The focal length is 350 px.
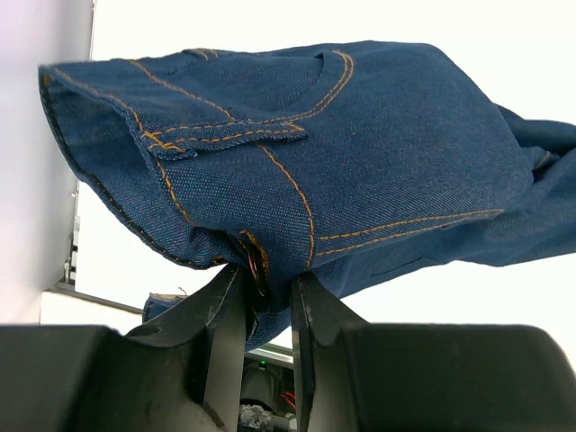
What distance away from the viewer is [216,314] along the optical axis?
0.082 meters

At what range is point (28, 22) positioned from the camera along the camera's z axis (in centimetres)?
31.8

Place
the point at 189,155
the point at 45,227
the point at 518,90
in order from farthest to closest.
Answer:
the point at 45,227 → the point at 518,90 → the point at 189,155

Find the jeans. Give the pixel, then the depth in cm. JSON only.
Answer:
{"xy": [298, 152], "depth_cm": 12.5}

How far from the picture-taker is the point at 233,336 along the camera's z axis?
0.089 m

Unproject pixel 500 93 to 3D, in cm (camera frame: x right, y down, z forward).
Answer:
(21.1, -12.6, 33.9)

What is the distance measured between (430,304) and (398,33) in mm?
293

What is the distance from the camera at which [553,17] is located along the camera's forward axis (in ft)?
1.046

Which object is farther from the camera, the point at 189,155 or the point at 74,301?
the point at 74,301

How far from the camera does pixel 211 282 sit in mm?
108

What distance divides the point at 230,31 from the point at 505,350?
374 millimetres

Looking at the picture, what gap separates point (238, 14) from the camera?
33.6 centimetres

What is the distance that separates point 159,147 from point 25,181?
13.97 inches

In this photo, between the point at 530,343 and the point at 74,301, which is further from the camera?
the point at 74,301

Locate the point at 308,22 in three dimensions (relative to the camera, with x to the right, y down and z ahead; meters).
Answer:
(0.023, -0.190, 0.334)

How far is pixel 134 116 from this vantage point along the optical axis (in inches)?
4.17

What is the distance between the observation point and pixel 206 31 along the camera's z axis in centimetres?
34.2

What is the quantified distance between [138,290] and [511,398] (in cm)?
45.5
